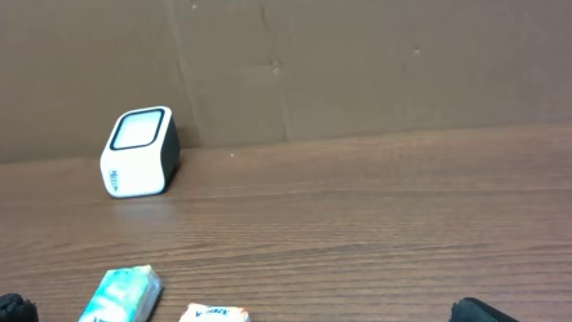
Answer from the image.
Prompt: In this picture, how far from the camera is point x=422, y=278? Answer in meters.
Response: Roughly 0.353 meters.

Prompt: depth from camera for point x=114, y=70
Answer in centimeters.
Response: Roughly 67.1 centimeters.

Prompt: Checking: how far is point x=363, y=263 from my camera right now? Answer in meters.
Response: Roughly 0.379 meters.

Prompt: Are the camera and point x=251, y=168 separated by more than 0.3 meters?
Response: Yep.

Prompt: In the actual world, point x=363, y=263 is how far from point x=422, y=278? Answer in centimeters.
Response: Roughly 5.1 centimeters.

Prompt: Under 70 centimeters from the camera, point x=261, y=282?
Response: Yep.

